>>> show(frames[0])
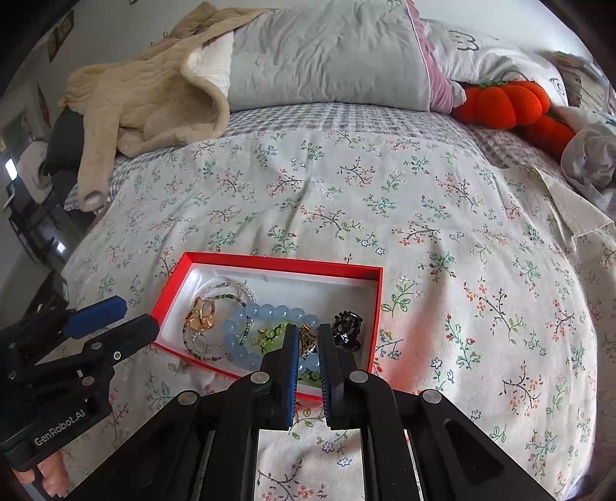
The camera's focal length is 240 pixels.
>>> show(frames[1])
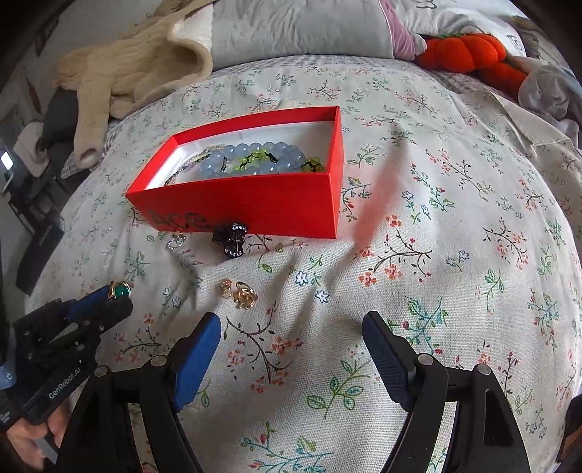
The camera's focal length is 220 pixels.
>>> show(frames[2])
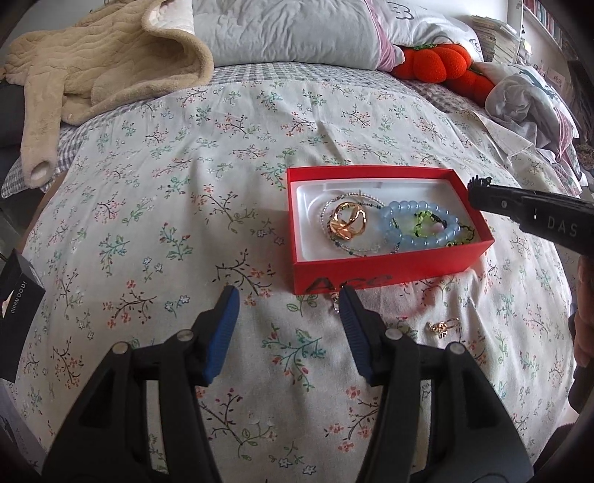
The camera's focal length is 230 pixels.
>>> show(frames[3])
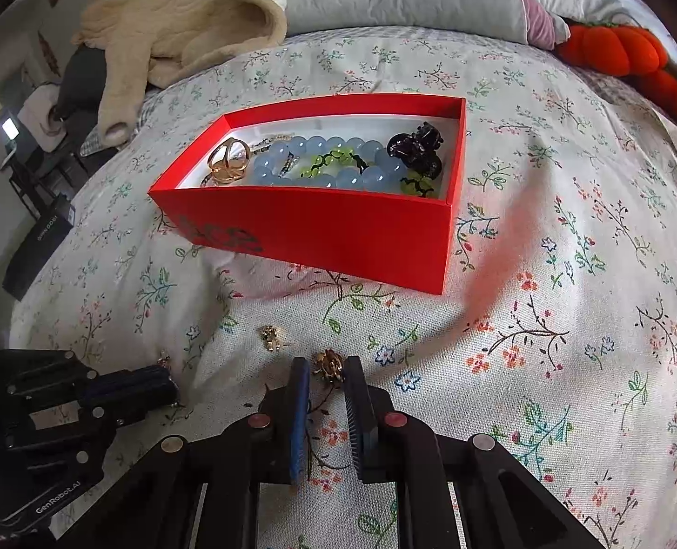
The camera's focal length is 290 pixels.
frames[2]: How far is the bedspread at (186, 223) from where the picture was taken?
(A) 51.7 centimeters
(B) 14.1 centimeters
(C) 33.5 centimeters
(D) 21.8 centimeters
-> D
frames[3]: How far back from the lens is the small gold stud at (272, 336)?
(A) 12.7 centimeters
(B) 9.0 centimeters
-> A
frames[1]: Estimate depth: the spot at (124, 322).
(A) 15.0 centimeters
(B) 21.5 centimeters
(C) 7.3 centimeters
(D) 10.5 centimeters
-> A
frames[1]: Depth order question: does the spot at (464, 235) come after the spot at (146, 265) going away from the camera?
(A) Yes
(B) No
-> B
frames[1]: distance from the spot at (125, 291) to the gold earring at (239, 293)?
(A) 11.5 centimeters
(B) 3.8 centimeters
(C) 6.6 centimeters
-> A
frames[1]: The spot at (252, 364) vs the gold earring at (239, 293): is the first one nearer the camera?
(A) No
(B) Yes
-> B
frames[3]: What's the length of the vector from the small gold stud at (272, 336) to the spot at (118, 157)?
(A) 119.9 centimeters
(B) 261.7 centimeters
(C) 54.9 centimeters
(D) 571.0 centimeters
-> C
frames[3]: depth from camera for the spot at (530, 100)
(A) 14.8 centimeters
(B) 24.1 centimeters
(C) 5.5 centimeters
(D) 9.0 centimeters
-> B
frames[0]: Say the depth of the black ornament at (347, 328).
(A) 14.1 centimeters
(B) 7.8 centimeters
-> A
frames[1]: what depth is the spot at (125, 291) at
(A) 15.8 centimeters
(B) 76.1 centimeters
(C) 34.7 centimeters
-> A
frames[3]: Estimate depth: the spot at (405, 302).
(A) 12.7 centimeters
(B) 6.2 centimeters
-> A
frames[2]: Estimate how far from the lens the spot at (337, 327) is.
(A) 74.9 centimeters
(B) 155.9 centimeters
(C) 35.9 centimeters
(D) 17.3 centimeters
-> D
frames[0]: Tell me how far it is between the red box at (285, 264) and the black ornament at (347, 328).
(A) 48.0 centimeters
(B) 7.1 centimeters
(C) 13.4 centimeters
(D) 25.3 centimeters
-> B
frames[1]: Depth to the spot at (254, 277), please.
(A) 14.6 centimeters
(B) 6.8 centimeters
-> A
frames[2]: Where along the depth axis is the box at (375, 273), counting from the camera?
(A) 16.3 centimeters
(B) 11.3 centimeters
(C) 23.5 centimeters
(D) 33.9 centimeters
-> A
